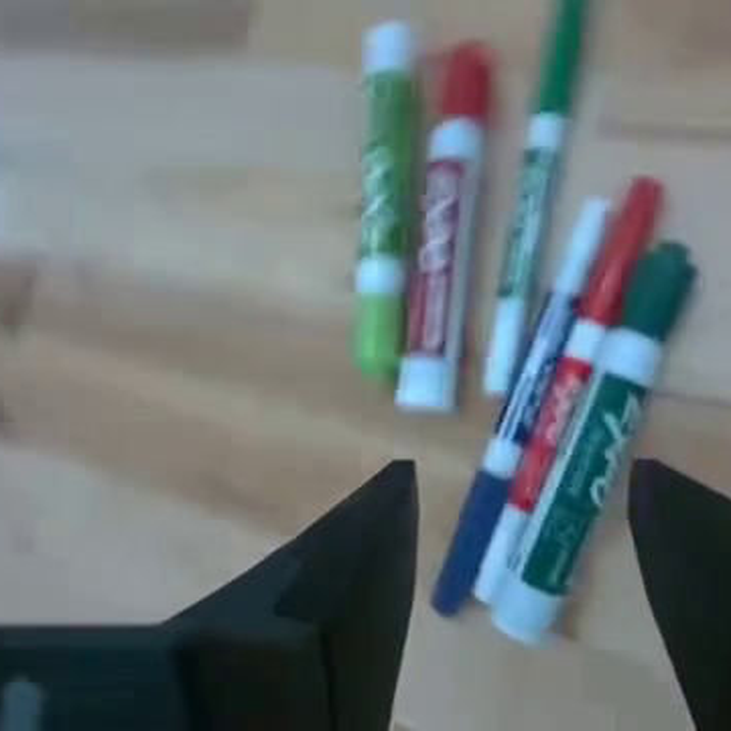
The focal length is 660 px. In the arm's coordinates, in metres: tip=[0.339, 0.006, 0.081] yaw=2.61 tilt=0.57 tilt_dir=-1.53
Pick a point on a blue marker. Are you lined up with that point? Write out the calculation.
Blue marker: at (488, 494)
Where the gripper would land: (595, 466)
Offset right in the picture ~ -0.034 m
Offset up in the picture ~ -0.009 m
Picture right, in the arm's axes = (cos(yaw), sin(yaw)) = (cos(2.61), sin(2.61)) = (-0.862, 0.507)
Picture up, in the arm's axes = (-sin(yaw), cos(yaw)) = (-0.507, -0.862)
Move = offset right * picture right + offset up * picture up = -0.034 * (-0.862, 0.507) + (-0.009) * (-0.507, -0.862) = (0.034, -0.009) m
Target = tip + move = (0.339, 0.006) + (0.034, -0.009) = (0.373, -0.003) m
Length of the move = sqrt(0.034**2 + (-0.009)**2) = 0.035 m
Lined up (within 0.02 m)? 0.035 >= 0.02, so no
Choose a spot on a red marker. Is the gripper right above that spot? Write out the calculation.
Red marker: at (632, 230)
Where the gripper would land: (595, 466)
Offset right in the picture ~ 0.011 m
Offset up in the picture ~ 0.070 m
Picture right, in the arm's axes = (cos(yaw), sin(yaw)) = (cos(2.61), sin(2.61)) = (-0.862, 0.507)
Picture up, in the arm's axes = (-sin(yaw), cos(yaw)) = (-0.507, -0.862)
Move = offset right * picture right + offset up * picture up = 0.011 * (-0.862, 0.507) + 0.070 * (-0.507, -0.862) = (-0.045, -0.055) m
Target = tip + move = (0.339, 0.006) + (-0.045, -0.055) = (0.294, -0.049) m
Length of the move = sqrt((-0.045)**2 + (-0.055)**2) = 0.071 m
Lined up (within 0.02 m)? 0.071 >= 0.02, so no
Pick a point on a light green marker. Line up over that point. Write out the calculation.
Light green marker: at (388, 39)
Where the gripper would land: (595, 466)
Offset right in the picture ~ -0.067 m
Offset up in the picture ~ 0.143 m
Picture right, in the arm's axes = (cos(yaw), sin(yaw)) = (cos(2.61), sin(2.61)) = (-0.862, 0.507)
Picture up, in the arm's axes = (-sin(yaw), cos(yaw)) = (-0.507, -0.862)
Move = offset right * picture right + offset up * picture up = -0.067 * (-0.862, 0.507) + 0.143 * (-0.507, -0.862) = (-0.015, -0.157) m
Target = tip + move = (0.339, 0.006) + (-0.015, -0.157) = (0.324, -0.151) m
Length of the move = sqrt((-0.015)**2 + (-0.157)**2) = 0.158 m
Lined up before moving (within 0.02 m)? 0.158 >= 0.02, so no
